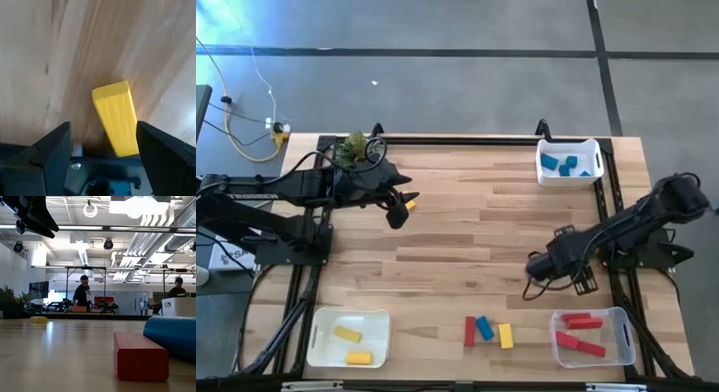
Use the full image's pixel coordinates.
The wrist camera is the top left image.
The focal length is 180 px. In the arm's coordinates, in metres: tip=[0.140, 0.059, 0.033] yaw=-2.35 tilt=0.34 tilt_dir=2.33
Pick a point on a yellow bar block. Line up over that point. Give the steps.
Yellow bar block: at (117, 117)
Spot straight below the gripper: (102, 89)
Gap right in the image ≈ 0.013 m
Gap up in the image ≈ -0.027 m
Image right, in the arm's axes = (cos(yaw), sin(yaw)) = (cos(-2.35), sin(-2.35)) = (-0.703, -0.711)
Image up, in the arm's axes = (-sin(yaw), cos(yaw)) = (0.711, -0.703)
Move = gap right × image right + gap up × image up = 0.013 × (-0.703, -0.711) + (-0.027) × (0.711, -0.703) = (-0.028, 0.010) m
Target = tip + move = (0.140, 0.059) + (-0.028, 0.010) = (0.112, 0.069) m
Length of the move = √((-0.028)² + 0.010²) = 0.030 m
Lined up before the move (within 0.02 m)? 0.030 ≥ 0.02, so no
